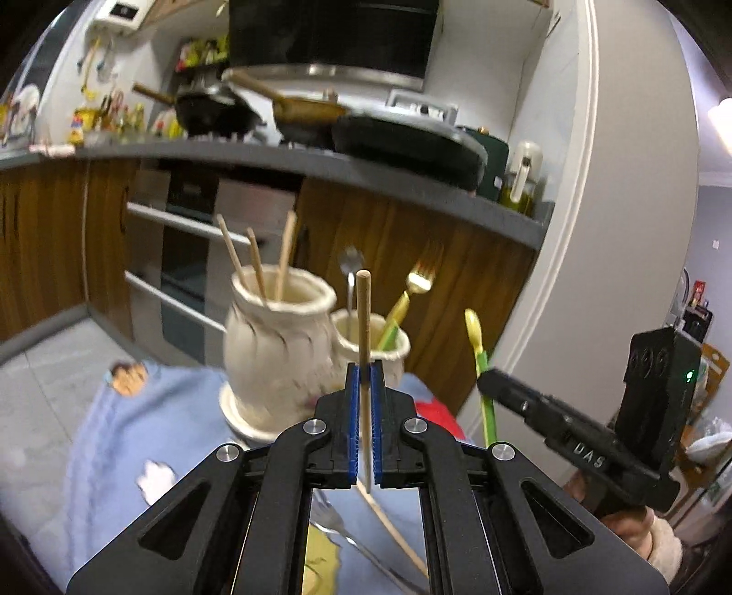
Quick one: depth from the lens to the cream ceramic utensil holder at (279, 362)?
Around 0.198 m.
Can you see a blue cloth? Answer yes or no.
Yes.
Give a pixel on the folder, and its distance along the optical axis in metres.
Not visible.
